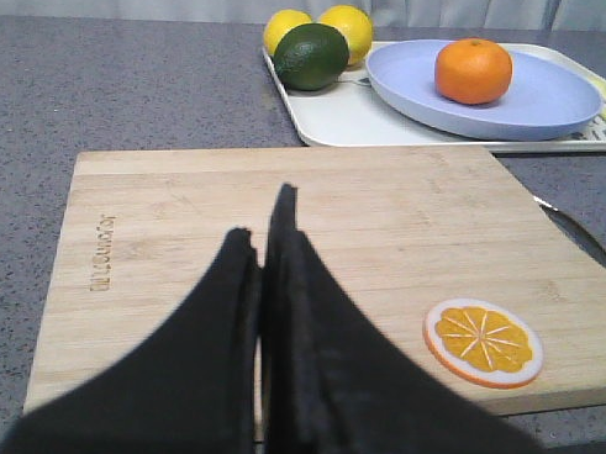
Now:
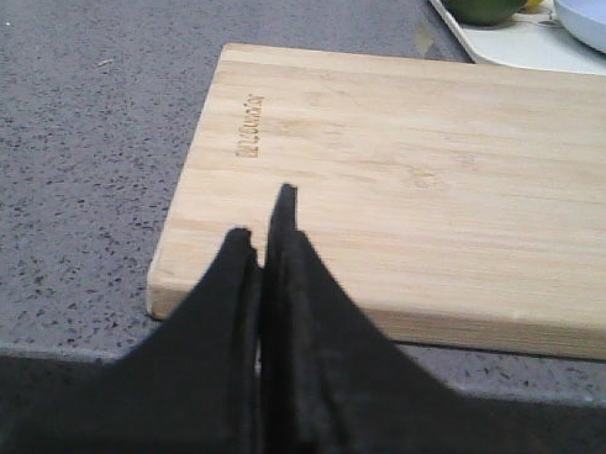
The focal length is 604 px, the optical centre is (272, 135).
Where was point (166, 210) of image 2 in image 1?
[31, 353]
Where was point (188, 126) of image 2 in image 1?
[48, 251]
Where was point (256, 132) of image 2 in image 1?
[107, 260]
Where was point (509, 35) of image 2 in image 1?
[333, 100]
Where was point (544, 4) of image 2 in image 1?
[366, 56]
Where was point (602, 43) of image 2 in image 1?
[402, 109]
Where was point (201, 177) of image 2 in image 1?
[60, 321]
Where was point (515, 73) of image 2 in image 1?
[329, 153]
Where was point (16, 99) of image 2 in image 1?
out of view
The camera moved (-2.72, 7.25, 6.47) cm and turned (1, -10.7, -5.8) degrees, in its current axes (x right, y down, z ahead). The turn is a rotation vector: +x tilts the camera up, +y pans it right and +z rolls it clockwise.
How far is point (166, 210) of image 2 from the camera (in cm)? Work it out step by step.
Same point in image 1: (31, 353)
Lens distortion: small
Corrected for the turn = (31, 353) rotated by (-1, 10.7, 5.8) degrees = (133, 333)
Disparity in y = 333 - 210 = 123 px
Pixels from centre = 333 - 135 = 198 px
Depth = (focal length * move down - pixels from centre * move ahead) / disparity = (604 * 7.25 - 198 * 6.47) / 123 = (4379 - 1281.06) / 123 = 3097.94 / 123 = 25.2 cm
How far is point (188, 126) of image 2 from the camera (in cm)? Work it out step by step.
Same point in image 1: (48, 251)
Lens distortion: small
Corrected for the turn = (48, 251) rotated by (-1, 10.7, 5.8) degrees = (158, 239)
Disparity in y = 239 - 126 = 113 px
Pixels from centre = 239 - 135 = 104 px
Depth = (focal length * move down - pixels from centre * move ahead) / disparity = (604 * 7.25 - 104 * 6.47) / 113 = (4379 - 672.88) / 113 = 3706.12 / 113 = 32.8 cm
